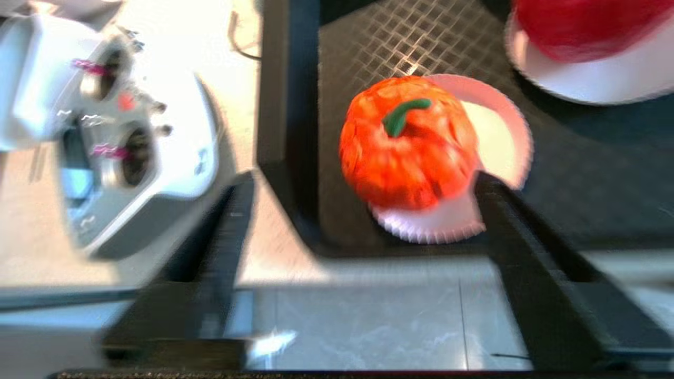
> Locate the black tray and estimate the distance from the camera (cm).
(579, 174), 19.3 centimeters
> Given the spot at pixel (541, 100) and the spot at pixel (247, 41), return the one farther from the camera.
The spot at pixel (247, 41), by depth.
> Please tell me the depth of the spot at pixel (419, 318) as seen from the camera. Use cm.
99.1 centimeters from the camera.
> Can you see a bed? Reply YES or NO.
NO.
